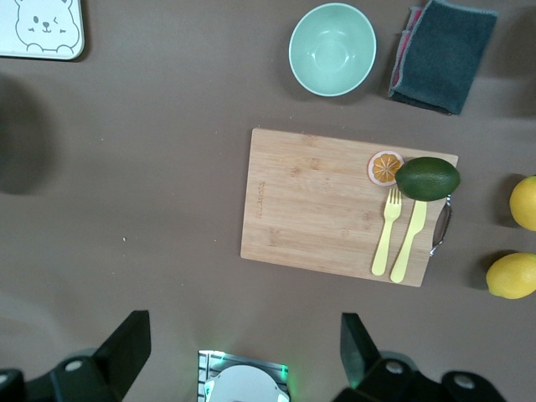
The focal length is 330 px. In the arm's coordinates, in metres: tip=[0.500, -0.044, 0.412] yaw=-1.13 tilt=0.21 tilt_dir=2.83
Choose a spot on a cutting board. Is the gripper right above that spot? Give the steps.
Cutting board: at (313, 211)
Spot straight below the gripper: (295, 175)
Error right in the picture: about 0.031 m
Error up in the picture: about -0.063 m
Picture right, in the arm's axes = (cos(yaw), sin(yaw)) = (cos(-1.13), sin(-1.13)) = (0.427, -0.904)
Picture up, in the arm's axes = (-sin(yaw), cos(yaw)) = (0.904, 0.427)
Move = error right * picture right + error up * picture up = 0.031 * (0.427, -0.904) + (-0.063) * (0.904, 0.427) = (-0.044, -0.055) m
Goal = tip + move = (0.500, -0.044) + (-0.044, -0.055) = (0.456, -0.099) m
Distance to move = sqrt((-0.044)^2 + (-0.055)^2) = 0.070 m
Lined up (within 0.02 m)? 0.070 >= 0.02, so no
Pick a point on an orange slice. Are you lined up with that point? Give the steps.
Orange slice: at (386, 162)
Spot straight below the gripper: (295, 175)
Error right in the picture: about 0.144 m
Error up in the picture: about 0.023 m
Picture right, in the arm's axes = (cos(yaw), sin(yaw)) = (cos(-1.13), sin(-1.13)) = (0.427, -0.904)
Picture up, in the arm's axes = (-sin(yaw), cos(yaw)) = (0.904, 0.427)
Move = error right * picture right + error up * picture up = 0.144 * (0.427, -0.904) + 0.023 * (0.904, 0.427) = (0.082, -0.120) m
Goal = tip + move = (0.500, -0.044) + (0.082, -0.120) = (0.582, -0.164) m
Distance to move = sqrt(0.082^2 + (-0.120)^2) = 0.145 m
Lined up (within 0.02 m)? 0.145 >= 0.02, so no
